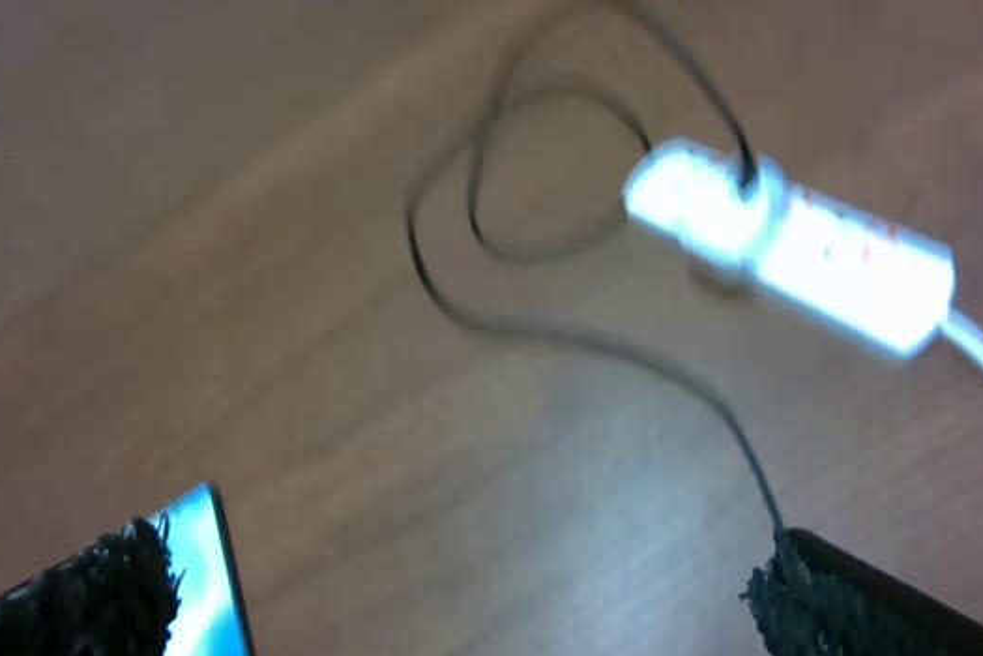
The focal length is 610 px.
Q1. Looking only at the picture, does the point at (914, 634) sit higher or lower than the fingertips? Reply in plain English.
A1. In the picture, the point at (914, 634) appears lower than the fingertips.

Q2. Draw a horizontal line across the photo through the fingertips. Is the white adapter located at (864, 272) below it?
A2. No.

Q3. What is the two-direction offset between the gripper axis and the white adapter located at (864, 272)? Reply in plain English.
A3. Aligning the claw with the white adapter located at (864, 272) in gripper coordinates takes 0.232 meters right and 0.046 meters down.

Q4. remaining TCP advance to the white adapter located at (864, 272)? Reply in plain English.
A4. The white adapter located at (864, 272) is 0.278 meters ahead.

